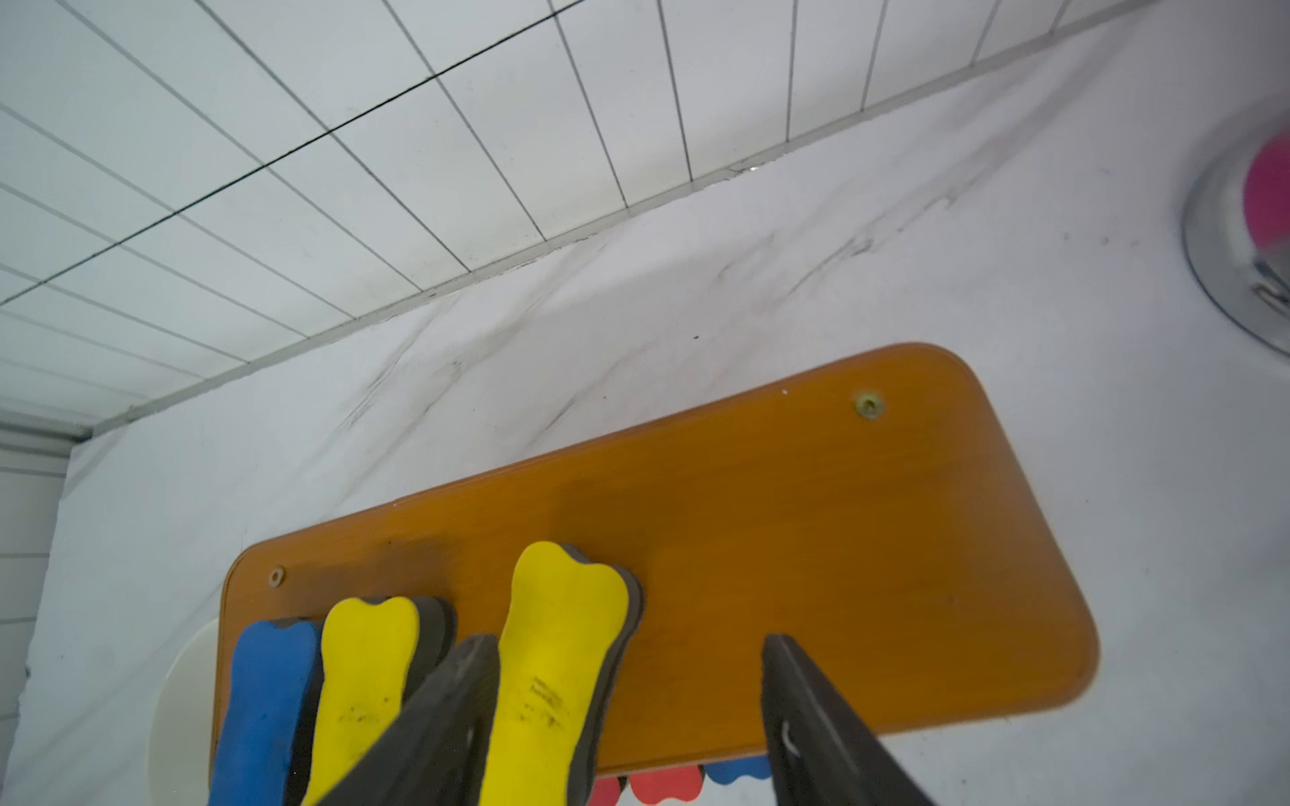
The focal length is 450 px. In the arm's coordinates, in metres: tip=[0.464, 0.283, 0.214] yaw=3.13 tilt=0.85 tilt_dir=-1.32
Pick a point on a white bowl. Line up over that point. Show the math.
White bowl: pixel (177, 768)
Going straight down, the gripper lands at: (676, 634)
Gap right in the picture: about -0.346 m
Gap up in the picture: about -0.096 m
Picture right, in the arm's axes = (cos(yaw), sin(yaw)) = (cos(3.13), sin(3.13)) = (-1.000, 0.012)
Picture up, in the arm's axes = (-sin(yaw), cos(yaw)) = (-0.012, -1.000)
Move = gap right * picture right + gap up * picture up = -0.346 * (-1.000, 0.012) + (-0.096) * (-0.012, -1.000) = (0.347, 0.092) m
Goal = tip + move = (0.464, 0.283) + (0.347, 0.092) = (0.811, 0.375) m
Distance to move = sqrt(0.347^2 + 0.092^2) = 0.359 m
Lined up before the move (within 0.02 m)? 0.359 >= 0.02, so no
